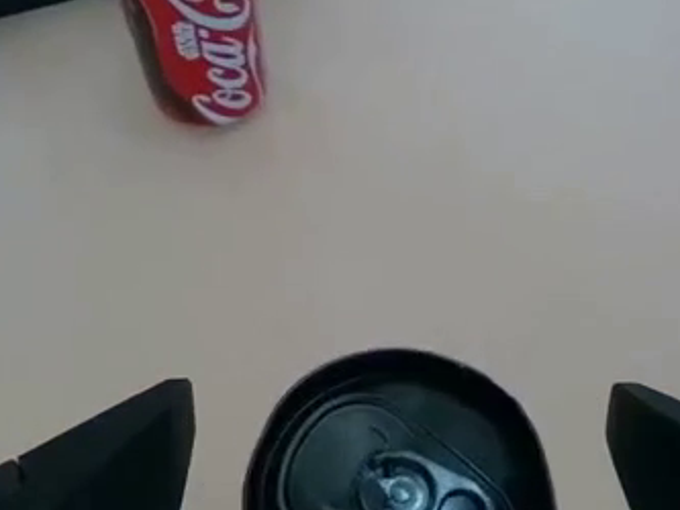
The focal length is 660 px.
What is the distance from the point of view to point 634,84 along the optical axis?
39.0 centimetres

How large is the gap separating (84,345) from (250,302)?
77 millimetres

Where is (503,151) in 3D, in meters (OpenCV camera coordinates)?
(0.088, -0.055, 0.361)

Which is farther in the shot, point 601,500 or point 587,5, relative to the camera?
point 587,5

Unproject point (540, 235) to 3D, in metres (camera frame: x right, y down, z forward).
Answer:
(0.100, -0.009, 0.330)

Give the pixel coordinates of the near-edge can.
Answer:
[397,504]

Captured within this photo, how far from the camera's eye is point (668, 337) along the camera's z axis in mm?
299

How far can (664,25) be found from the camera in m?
0.419

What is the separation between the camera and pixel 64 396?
284 millimetres

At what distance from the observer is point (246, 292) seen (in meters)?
0.312

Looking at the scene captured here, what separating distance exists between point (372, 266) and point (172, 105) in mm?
141

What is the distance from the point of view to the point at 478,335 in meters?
0.300

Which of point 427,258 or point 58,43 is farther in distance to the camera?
point 58,43

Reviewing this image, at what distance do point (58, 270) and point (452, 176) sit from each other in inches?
8.07

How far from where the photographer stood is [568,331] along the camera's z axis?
301 mm

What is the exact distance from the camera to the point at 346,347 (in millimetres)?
296

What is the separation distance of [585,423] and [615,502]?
34 mm

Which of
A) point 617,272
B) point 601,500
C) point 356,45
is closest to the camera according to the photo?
point 601,500
